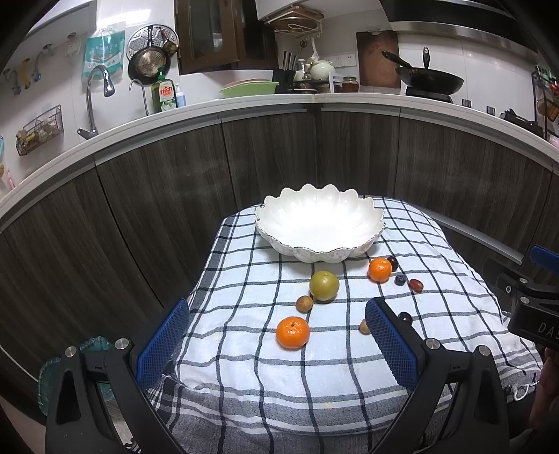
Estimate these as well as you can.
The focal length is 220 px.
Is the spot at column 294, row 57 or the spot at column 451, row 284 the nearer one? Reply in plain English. The spot at column 451, row 284, I think.
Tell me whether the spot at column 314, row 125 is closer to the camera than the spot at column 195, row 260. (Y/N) N
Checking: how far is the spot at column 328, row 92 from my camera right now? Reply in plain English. 1.040 metres from the camera.
